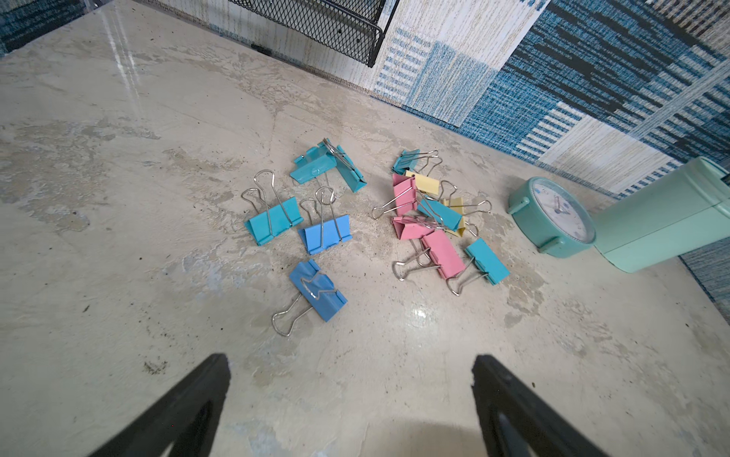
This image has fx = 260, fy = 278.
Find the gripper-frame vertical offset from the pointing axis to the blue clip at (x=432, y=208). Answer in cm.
Down 3.5 centimeters.
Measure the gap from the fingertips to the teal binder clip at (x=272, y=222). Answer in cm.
Approx. 16.8 centimeters.
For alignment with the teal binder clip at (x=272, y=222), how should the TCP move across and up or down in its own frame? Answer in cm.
Left 7.5 centimeters, down 2.0 centimeters.
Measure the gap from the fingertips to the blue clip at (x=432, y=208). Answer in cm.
Approx. 23.5 centimeters.
